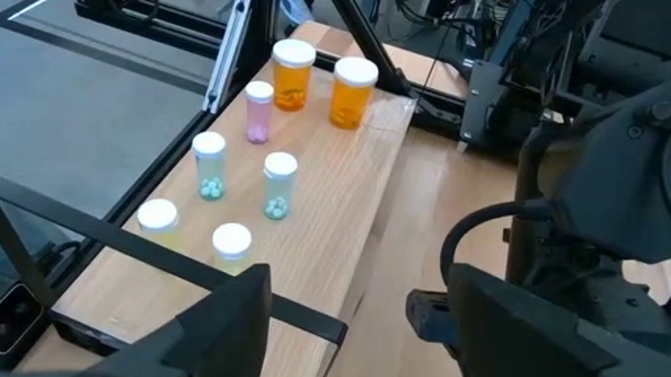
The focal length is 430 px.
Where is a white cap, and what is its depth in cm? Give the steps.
Pixel: (293, 53)
Endpoints: (273, 53), (315, 53)
Apparent span = 315 − 273 = 42 px
True span ≈ 4.5 cm
Depth = focal length × true span ÷ apparent span = 430 × 4.5 ÷ 42 = 46.1 cm
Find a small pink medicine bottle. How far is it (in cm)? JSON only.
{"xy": [259, 88], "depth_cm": 40.6}
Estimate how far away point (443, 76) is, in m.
0.661
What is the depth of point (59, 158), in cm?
147.8
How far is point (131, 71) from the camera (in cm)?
184.5
